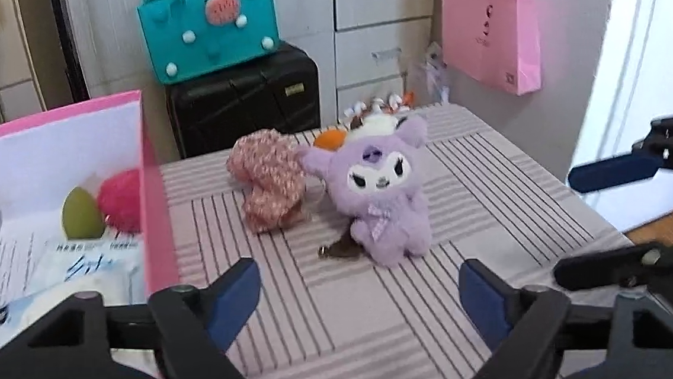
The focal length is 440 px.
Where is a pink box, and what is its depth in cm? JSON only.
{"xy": [18, 168], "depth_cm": 32.6}
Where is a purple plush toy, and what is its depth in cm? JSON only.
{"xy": [374, 181], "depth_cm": 33.0}
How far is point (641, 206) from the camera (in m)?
1.182
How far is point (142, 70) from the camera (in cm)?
102.2
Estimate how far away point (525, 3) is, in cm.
89.3
